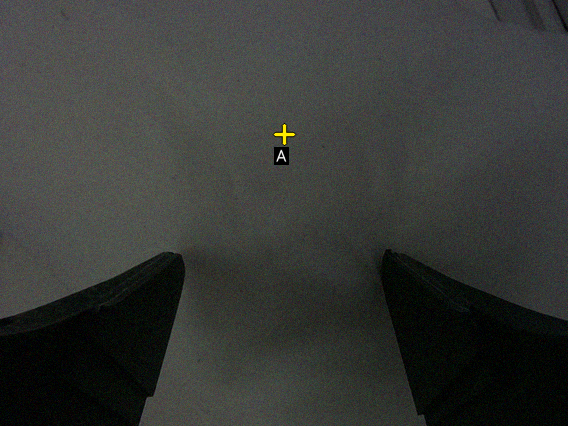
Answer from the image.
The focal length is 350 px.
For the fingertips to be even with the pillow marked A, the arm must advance 3.5 centimeters.
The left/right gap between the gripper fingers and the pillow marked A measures 0.4 centimeters to the right.
